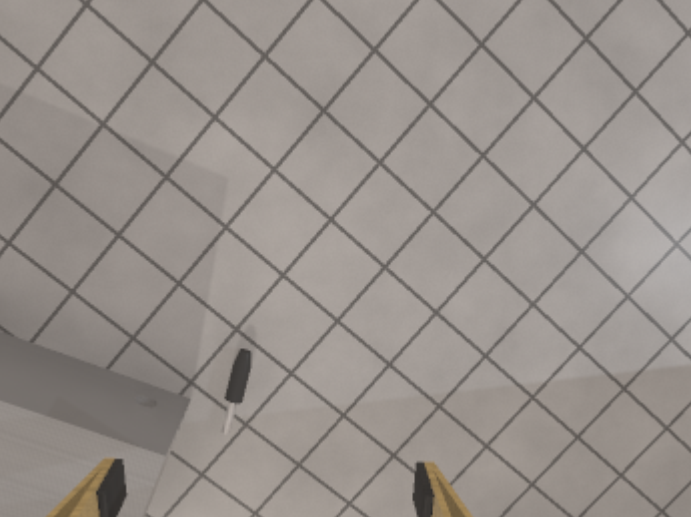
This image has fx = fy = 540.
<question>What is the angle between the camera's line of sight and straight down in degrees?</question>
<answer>9</answer>
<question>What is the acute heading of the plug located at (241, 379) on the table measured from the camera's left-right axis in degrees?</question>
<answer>75</answer>
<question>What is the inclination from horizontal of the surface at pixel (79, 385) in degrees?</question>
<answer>90</answer>
